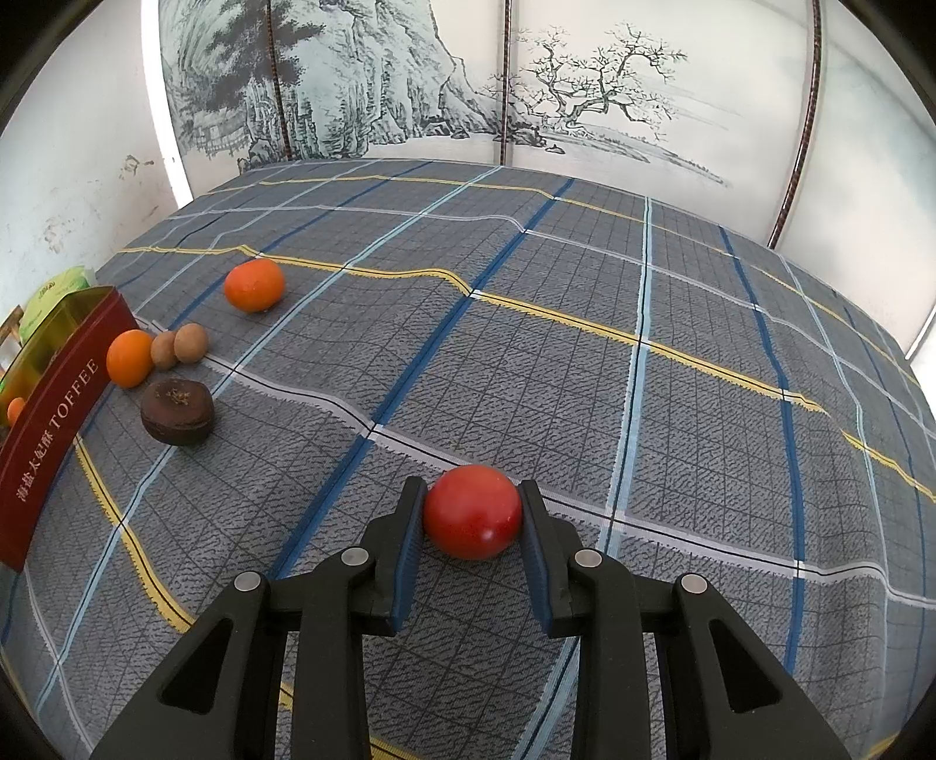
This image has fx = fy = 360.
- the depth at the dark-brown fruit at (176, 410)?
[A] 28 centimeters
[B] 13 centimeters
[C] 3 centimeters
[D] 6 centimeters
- B
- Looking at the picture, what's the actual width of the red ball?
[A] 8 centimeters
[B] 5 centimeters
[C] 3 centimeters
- C
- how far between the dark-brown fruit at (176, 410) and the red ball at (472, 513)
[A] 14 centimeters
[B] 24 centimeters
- A
